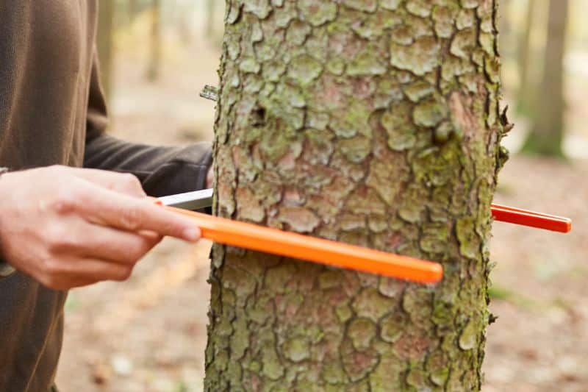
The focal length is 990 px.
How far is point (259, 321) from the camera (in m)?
0.789
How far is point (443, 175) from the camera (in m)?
0.765
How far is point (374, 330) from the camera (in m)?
0.770
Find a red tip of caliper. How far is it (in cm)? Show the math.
Location: (531, 218)
Edges: (492, 211), (571, 226)
Span in the image = sqrt((571 - 492)^2 + (226 - 211)^2) = 80 px
Real span ≈ 6.8 cm
Distance from the camera = focal length * real span / span in the image = 990 * 6.8 / 80 = 84.2 cm
